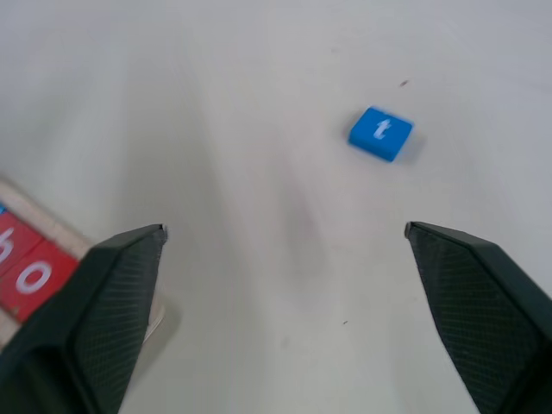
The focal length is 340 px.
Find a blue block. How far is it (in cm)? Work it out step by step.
Position in the image: (380, 133)
Opposite edges: (356, 122), (403, 143)
Span in pixels = sqrt((403 - 356)**2 + (143 - 122)**2) = 51 px
Actual span ~ 3.0 cm
Distance from the camera = focal length * actual span / span in pixels = 340 * 3.0 / 51 = 20.0 cm
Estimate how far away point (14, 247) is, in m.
0.18
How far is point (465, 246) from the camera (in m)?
0.08
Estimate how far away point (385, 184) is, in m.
0.19
